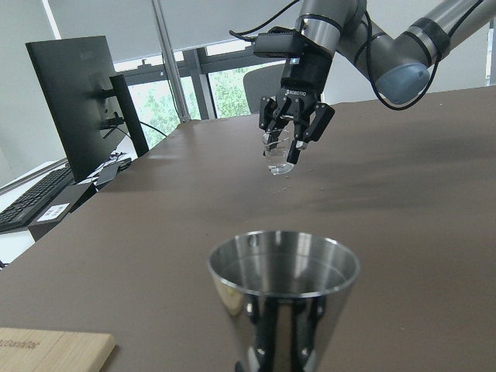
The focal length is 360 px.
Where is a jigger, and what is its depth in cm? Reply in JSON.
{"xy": [283, 283], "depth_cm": 14.3}
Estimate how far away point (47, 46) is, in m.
0.800
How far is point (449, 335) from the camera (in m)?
0.350
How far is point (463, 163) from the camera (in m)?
0.677
